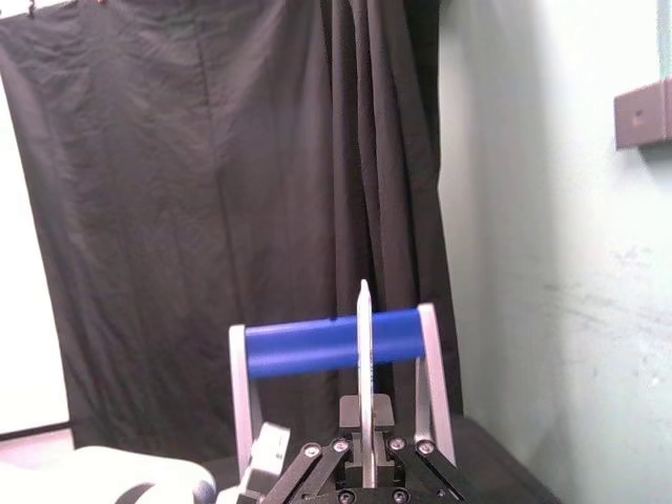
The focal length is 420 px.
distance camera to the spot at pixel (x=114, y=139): 132 cm.
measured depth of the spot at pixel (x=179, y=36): 125 cm.
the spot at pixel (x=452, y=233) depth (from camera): 140 cm.
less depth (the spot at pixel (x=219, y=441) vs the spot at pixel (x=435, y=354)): The spot at pixel (x=435, y=354).
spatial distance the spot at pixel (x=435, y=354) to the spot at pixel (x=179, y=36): 122 cm.
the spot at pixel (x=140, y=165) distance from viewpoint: 132 cm.
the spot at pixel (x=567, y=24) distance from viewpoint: 79 cm.
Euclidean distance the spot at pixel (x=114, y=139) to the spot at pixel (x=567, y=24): 128 cm.
